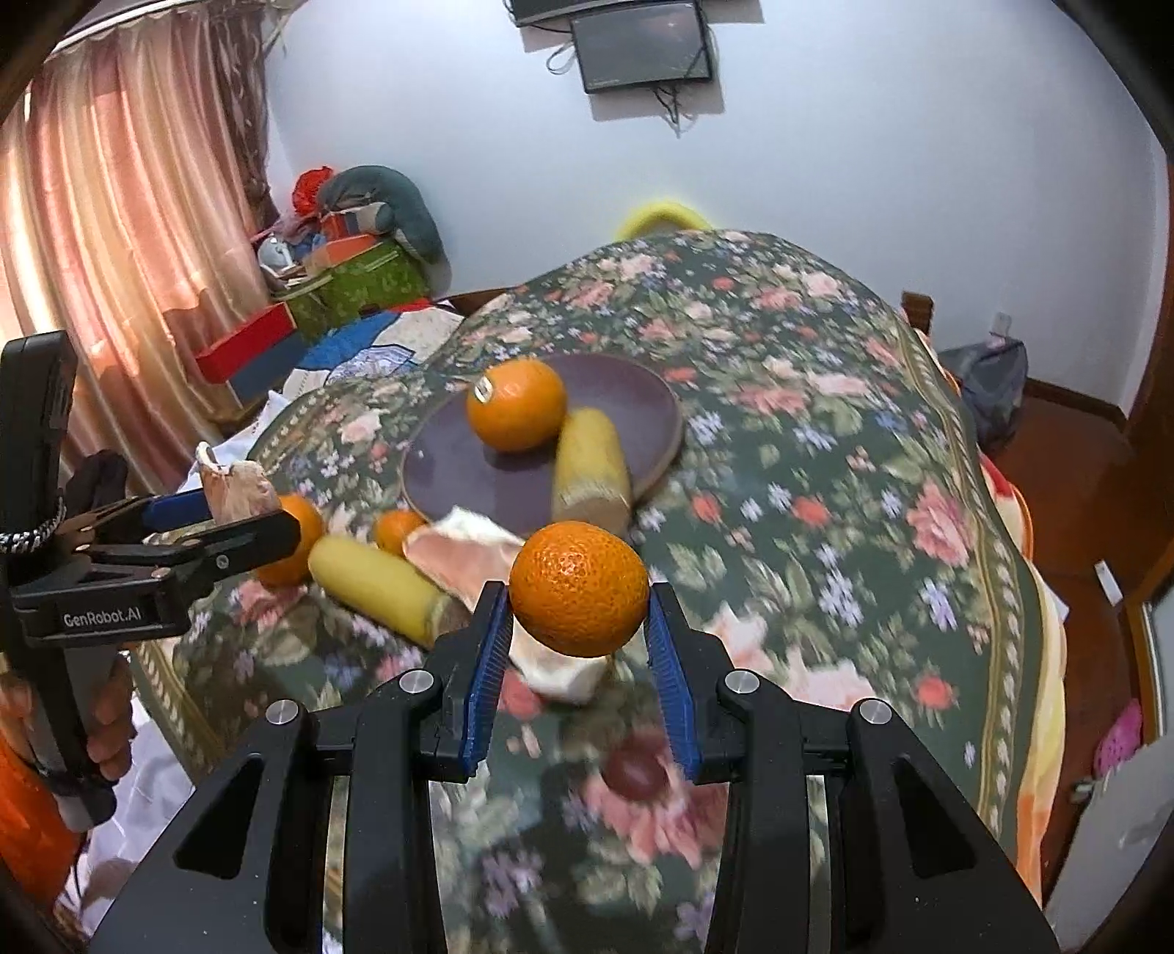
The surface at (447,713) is 4 inches above the bed.
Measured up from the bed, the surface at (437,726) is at 4 inches.
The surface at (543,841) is 0 inches above the bed.
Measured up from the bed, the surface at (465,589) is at 1 inch.
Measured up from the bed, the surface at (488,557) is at 1 inch.
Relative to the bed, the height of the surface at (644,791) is 0 inches.
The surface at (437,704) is 4 inches above the bed.
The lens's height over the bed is 7 inches.
